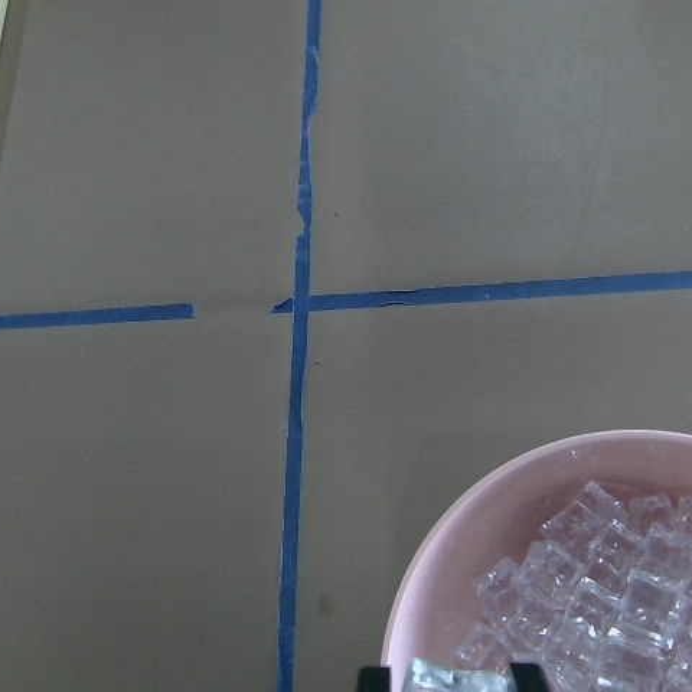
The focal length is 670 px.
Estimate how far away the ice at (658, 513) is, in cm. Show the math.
Physical size ≈ 1.9 cm
Opposite edges: (631, 517), (674, 511)
Size in pixels = √((674 − 631)² + (517 − 511)²) = 43 px
Depth = focal length × physical size ÷ size in pixels = 670 × 1.9 ÷ 43 = 29.6 cm
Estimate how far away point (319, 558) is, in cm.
37.5
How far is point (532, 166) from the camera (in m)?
0.406
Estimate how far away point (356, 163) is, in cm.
43.0
